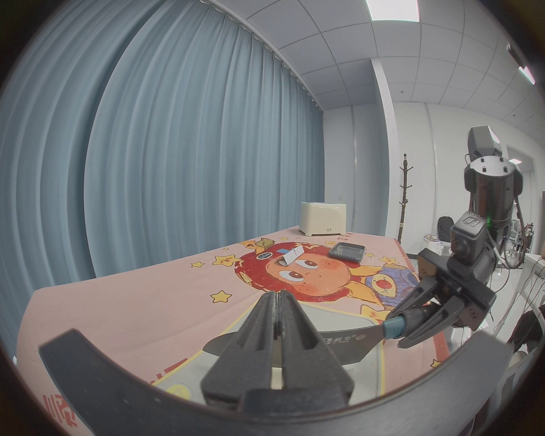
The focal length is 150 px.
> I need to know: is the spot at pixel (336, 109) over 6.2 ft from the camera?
yes
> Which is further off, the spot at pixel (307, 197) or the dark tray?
the spot at pixel (307, 197)
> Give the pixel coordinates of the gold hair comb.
no gold hair comb in this image
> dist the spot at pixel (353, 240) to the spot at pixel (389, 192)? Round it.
4 ft
